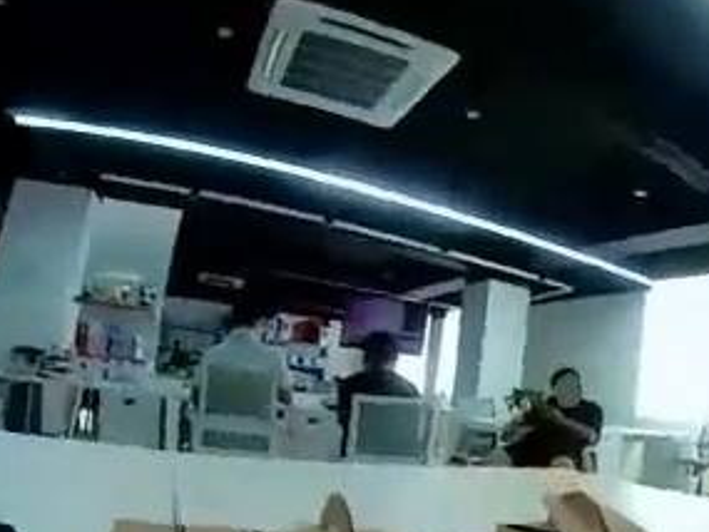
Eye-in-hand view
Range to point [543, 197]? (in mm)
Around 4055 mm
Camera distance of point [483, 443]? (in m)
Around 4.140 m
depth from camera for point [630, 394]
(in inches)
Around 171.3 in
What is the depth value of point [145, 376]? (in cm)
Around 361.3 cm
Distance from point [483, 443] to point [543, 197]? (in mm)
Around 2128 mm
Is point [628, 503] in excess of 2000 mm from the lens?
No
